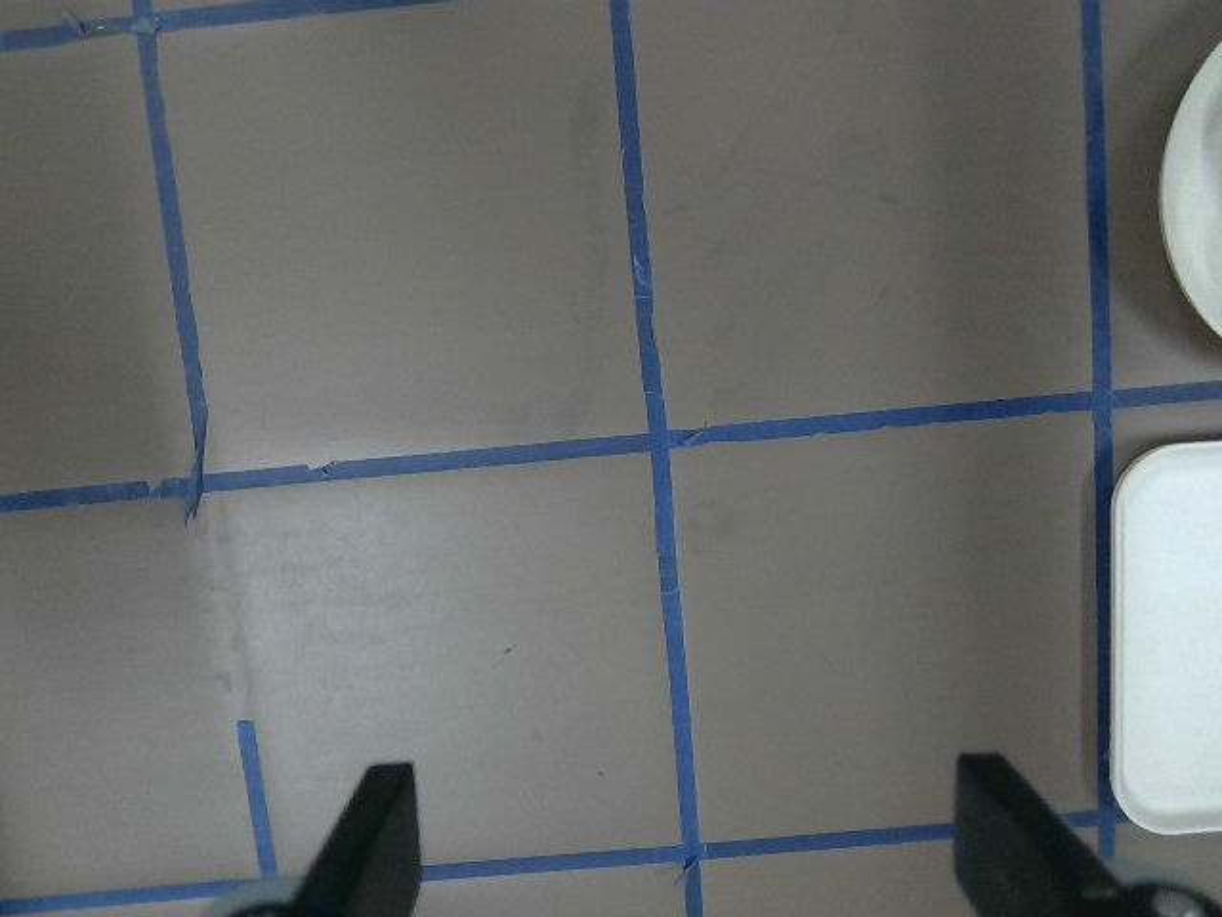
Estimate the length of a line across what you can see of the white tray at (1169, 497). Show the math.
Physical size ≈ 22.2 cm
Edge pixels: (1166, 447), (1166, 831)
Apparent size = 831 - 447 = 384 px
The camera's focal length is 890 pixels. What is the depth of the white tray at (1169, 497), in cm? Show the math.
Depth = focal length · physical size / apparent size = 890 · 22.2 / 384 = 51.5 cm
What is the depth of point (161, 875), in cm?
52.1
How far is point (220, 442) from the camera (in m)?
0.484
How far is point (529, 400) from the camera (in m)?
0.479
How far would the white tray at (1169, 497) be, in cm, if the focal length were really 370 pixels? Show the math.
Depth = focal length · physical size / apparent size = 370 · 22.2 / 384 = 21.4 cm
